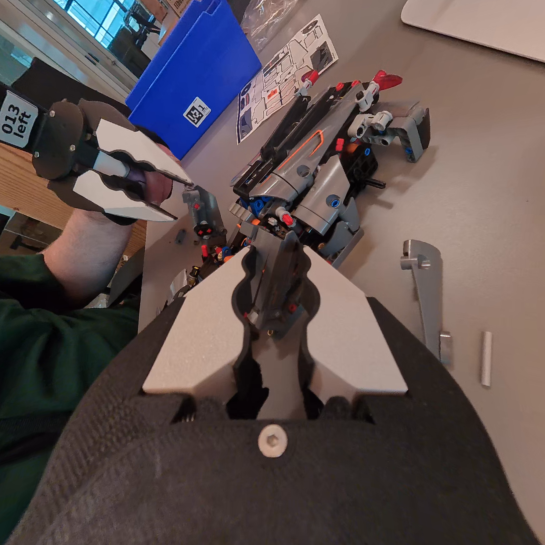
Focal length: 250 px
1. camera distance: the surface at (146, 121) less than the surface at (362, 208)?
nope
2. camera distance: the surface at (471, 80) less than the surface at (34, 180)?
yep
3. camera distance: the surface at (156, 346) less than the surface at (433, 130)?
yep
